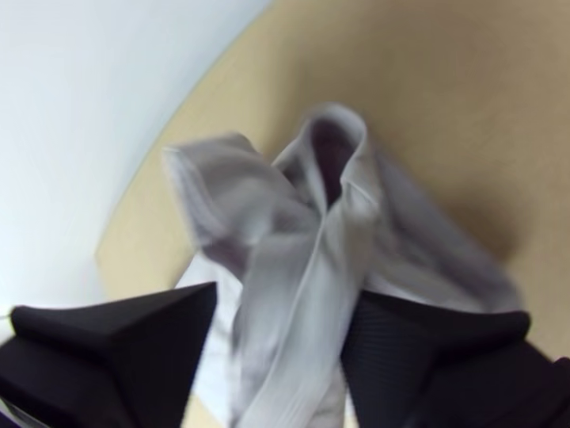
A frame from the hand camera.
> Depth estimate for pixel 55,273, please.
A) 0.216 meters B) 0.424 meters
B
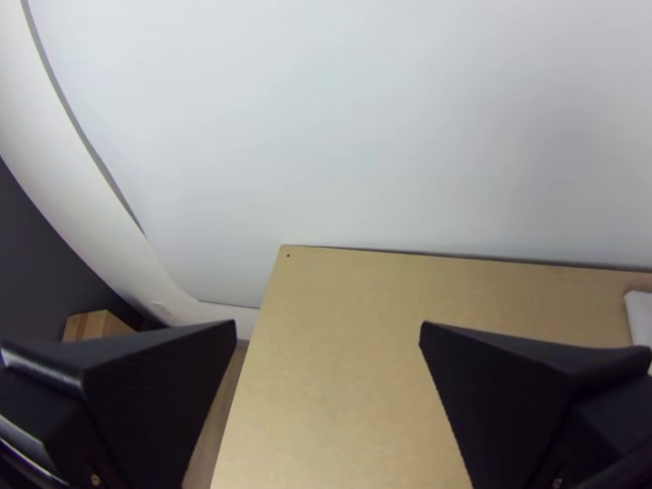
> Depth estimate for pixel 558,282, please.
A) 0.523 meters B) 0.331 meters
A
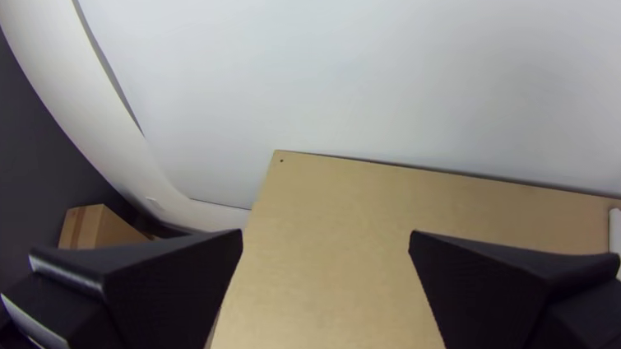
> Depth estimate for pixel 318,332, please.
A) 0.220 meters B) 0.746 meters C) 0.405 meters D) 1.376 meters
C
